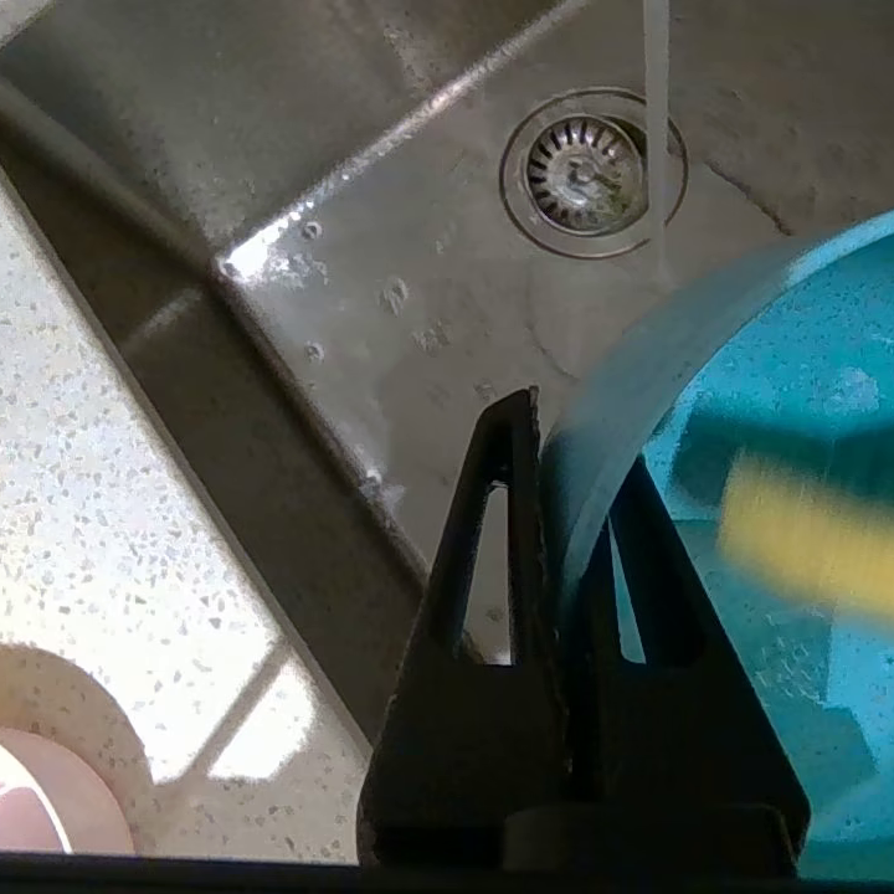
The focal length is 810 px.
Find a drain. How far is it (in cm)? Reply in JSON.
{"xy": [576, 147], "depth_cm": 48.0}
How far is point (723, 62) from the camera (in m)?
0.486
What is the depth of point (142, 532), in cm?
26.2
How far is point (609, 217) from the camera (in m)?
0.470
